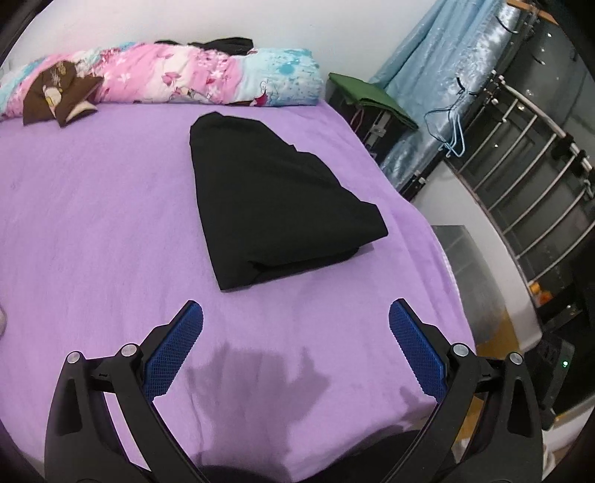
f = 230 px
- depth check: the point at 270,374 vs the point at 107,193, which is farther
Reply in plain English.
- The point at 107,193, by depth.
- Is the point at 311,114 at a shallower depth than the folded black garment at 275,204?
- No.
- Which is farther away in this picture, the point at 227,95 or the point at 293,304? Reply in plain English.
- The point at 227,95, I'd say.
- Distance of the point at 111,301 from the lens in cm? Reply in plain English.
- 26.1 cm, roughly.
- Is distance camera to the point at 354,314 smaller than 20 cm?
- No.
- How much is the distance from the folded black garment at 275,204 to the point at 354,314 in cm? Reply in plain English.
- Roughly 24.0 cm.
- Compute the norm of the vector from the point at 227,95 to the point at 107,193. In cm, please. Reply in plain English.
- Somewhere around 58.1 cm.
